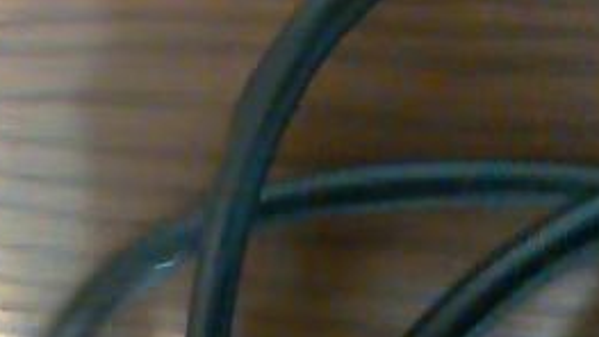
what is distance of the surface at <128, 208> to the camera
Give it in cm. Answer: ~8.4 cm.
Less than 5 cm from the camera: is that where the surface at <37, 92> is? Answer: No.
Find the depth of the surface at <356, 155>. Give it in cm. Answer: ~8.0 cm.
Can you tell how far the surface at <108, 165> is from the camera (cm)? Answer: ~8.2 cm.
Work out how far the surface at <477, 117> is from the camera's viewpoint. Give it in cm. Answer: ~7.9 cm.
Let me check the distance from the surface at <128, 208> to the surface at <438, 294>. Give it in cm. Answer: ~3.6 cm.
